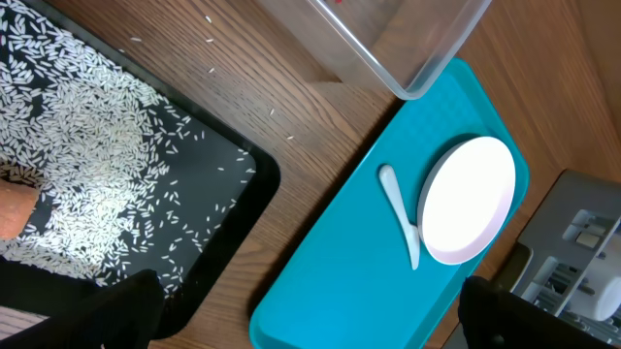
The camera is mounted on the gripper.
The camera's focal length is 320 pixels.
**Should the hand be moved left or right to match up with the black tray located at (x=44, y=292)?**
left

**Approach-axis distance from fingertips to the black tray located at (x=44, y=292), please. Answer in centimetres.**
10.2

